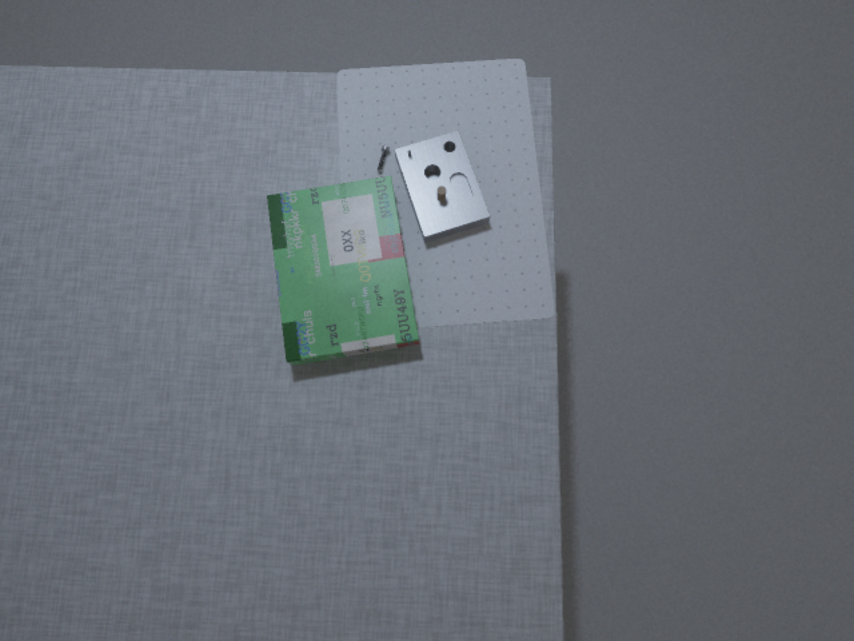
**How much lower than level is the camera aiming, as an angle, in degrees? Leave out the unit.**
79

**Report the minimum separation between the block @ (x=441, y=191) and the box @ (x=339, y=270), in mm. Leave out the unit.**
16

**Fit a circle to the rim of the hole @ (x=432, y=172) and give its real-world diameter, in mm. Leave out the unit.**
22

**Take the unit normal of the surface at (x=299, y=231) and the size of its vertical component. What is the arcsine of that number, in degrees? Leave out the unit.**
90

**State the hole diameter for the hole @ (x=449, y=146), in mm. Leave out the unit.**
17

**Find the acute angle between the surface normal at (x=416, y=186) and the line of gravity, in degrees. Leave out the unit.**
1

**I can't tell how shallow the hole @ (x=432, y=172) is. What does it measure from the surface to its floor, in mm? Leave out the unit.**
20

